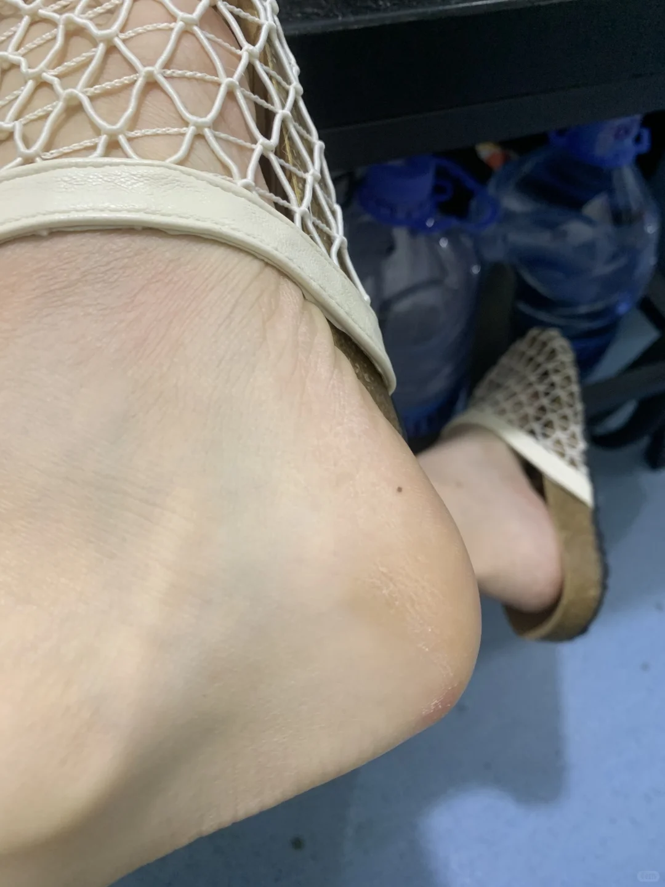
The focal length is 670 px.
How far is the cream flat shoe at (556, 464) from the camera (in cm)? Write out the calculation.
Edge pixels: (516, 340), (558, 641)
True size across the view ≈ 24.1 cm
Size in pixels = √((558 − 516)² + (641 − 340)²) = 304 px
Depth = focal length × true size / size in pixels = 670 × 24.1 / 304 = 53.1 cm
